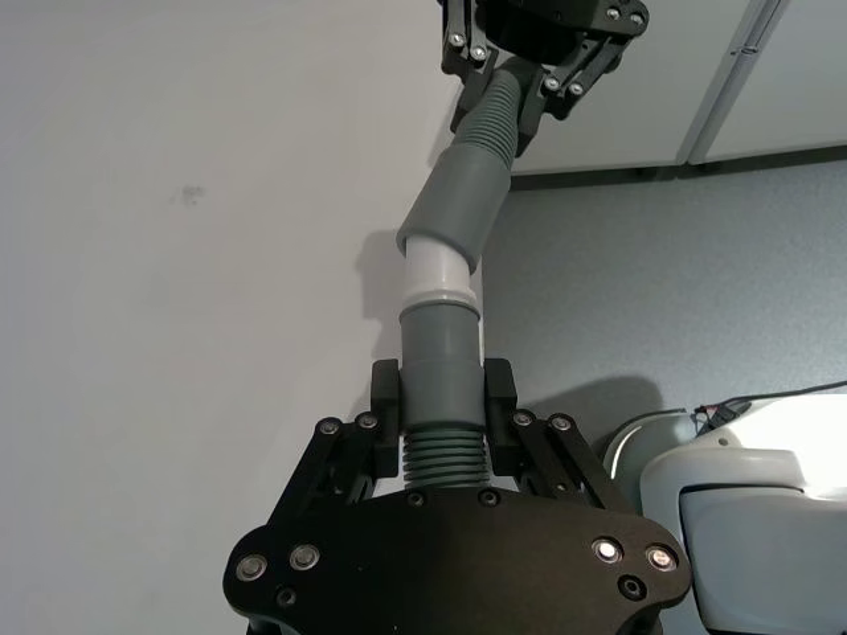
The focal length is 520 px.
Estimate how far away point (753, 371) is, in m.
1.038
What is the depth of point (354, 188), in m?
0.317
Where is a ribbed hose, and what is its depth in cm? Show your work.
Pixel: (445, 457)
Edges: (404, 458), (486, 456)
Apparent size = √((486 − 404)² + (458 − 456)²) = 82 px
Real size ≈ 2.5 cm
Depth = focal length × real size / apparent size = 520 × 2.5 / 82 = 15.9 cm
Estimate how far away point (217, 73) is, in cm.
36.3
